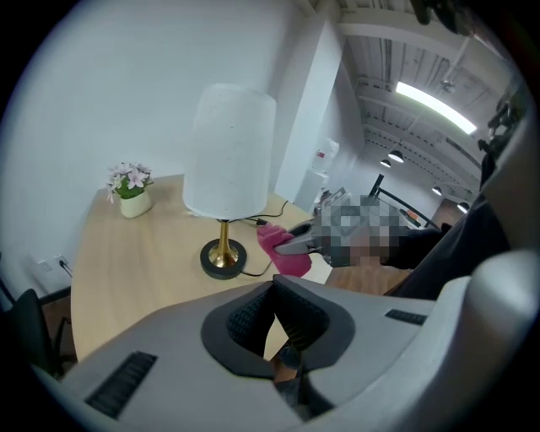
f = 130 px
How far is the surface at 234,179 beyond the surface at 243,120 as seen from the camera? 3.2 cm.
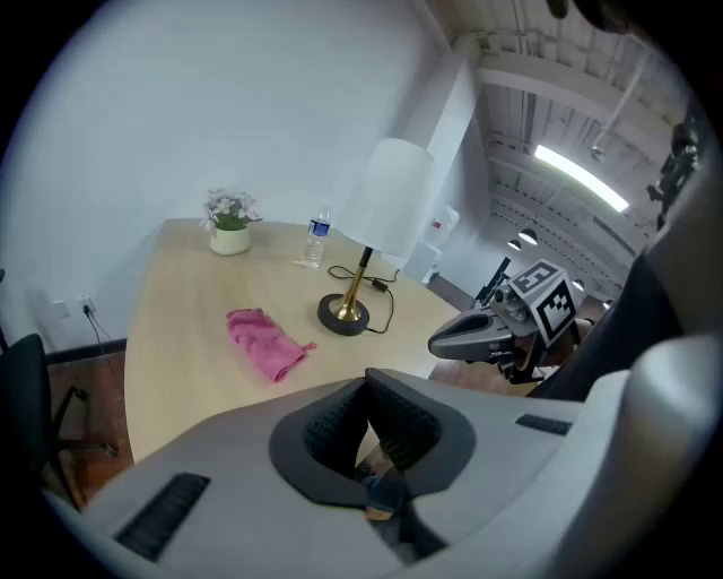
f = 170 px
How far is the surface at 286,192 beyond the surface at 441,423 as seen from the camera? 78.6 cm.
